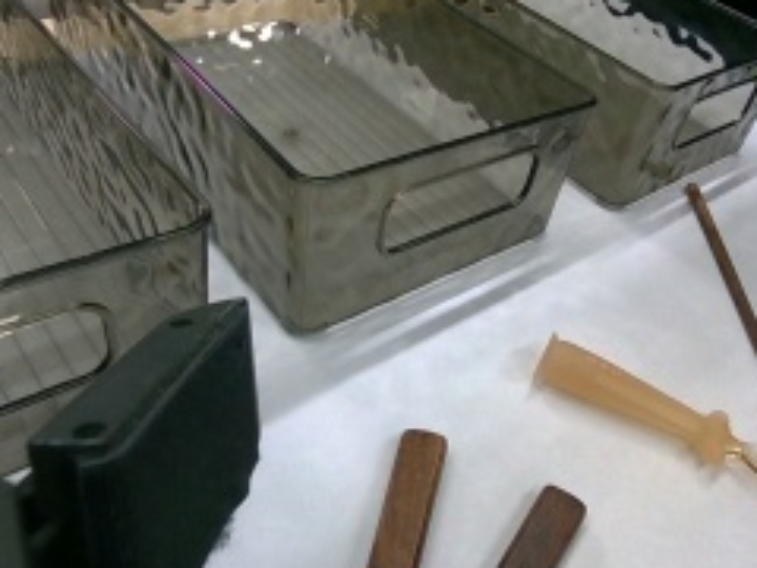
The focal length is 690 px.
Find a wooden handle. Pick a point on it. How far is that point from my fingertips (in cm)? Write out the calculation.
Where the fingertips would meet: at (519, 333), depth ≈ 11.4 cm
Wooden handle: at (421, 452), depth ≈ 23.1 cm
Forward = object depth - fingertip depth = 23.1 - 11.4 = 11.7 cm
Right of the fingertips ≈ -2.3 cm
Down from the fingertips ≈ 4.8 cm
Total distance = √(forward² + right² + down²) = √(11.7² + (-2.3)² + 4.8²) = 12.9 cm
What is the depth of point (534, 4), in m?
0.55
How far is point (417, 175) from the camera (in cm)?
24.8
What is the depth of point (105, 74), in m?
0.33
